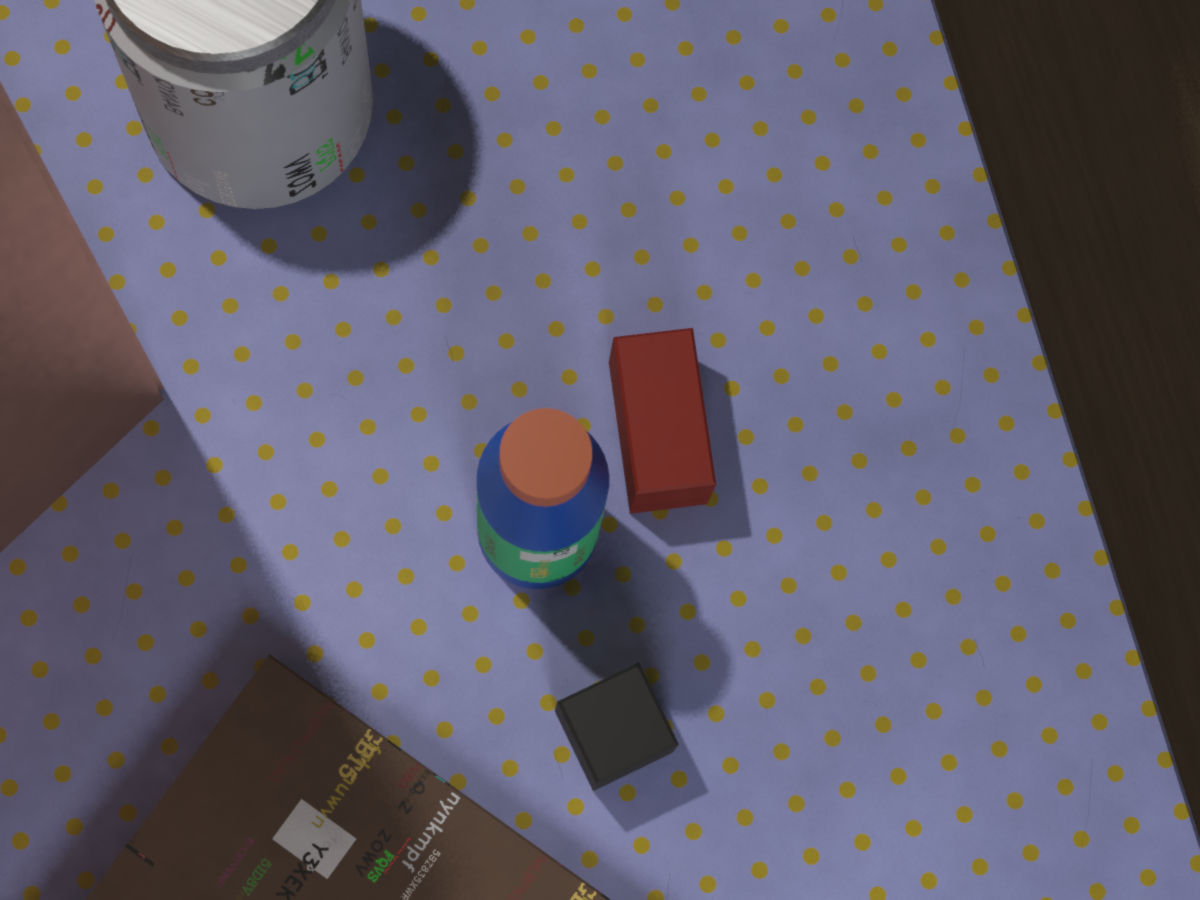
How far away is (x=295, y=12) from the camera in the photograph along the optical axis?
30.63 inches

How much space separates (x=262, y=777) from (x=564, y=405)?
18.1 cm

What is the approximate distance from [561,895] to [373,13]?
352mm

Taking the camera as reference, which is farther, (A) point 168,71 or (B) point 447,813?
(B) point 447,813

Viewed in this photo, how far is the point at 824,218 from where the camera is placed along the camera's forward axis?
36.47 inches

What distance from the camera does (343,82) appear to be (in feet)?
2.762

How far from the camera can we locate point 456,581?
888 millimetres

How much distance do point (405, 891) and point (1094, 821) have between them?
0.256 m

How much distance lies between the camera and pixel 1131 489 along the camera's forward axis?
157.2 centimetres

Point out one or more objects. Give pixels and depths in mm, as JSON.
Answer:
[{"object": "block", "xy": [661, 420], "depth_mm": 865}, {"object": "bottle", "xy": [540, 498], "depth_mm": 762}]

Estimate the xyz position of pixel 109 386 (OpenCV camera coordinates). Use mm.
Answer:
(-173, -22, 835)

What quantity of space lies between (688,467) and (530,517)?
96 mm

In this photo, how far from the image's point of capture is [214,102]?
80.1 cm

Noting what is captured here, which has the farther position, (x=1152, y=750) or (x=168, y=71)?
(x=1152, y=750)

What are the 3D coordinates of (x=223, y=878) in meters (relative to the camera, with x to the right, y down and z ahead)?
(-0.135, 0.153, 0.845)

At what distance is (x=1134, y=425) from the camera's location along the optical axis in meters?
1.582

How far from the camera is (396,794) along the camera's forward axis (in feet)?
2.805

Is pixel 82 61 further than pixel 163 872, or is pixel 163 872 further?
pixel 82 61
